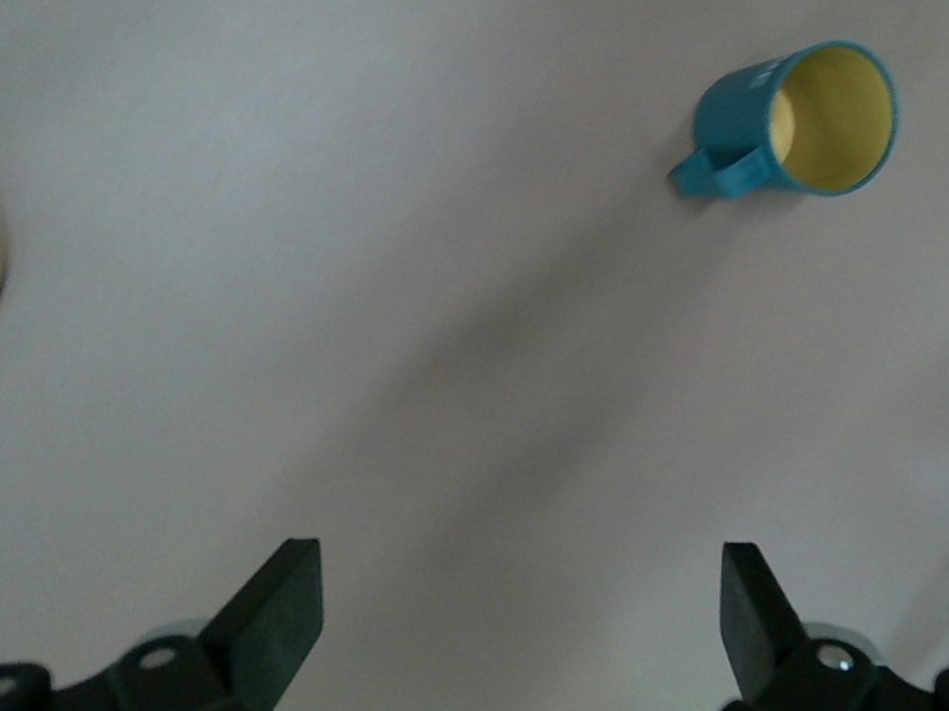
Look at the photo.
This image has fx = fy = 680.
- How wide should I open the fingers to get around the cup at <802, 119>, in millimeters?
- ~67 mm
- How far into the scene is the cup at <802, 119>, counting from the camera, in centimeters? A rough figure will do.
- ~43 cm
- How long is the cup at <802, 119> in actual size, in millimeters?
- ~113 mm
